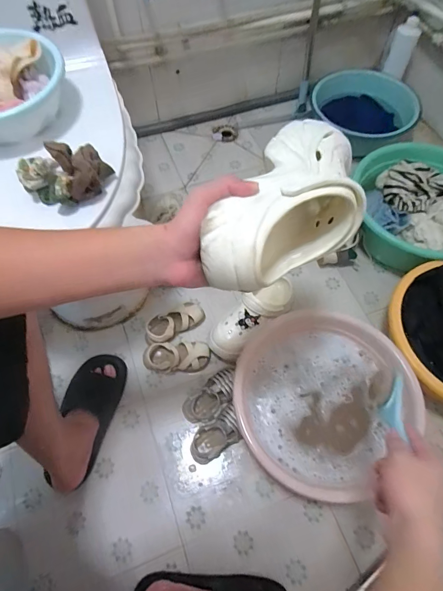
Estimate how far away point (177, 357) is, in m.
0.804
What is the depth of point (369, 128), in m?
1.104
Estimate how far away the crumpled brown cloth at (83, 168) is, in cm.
51.1
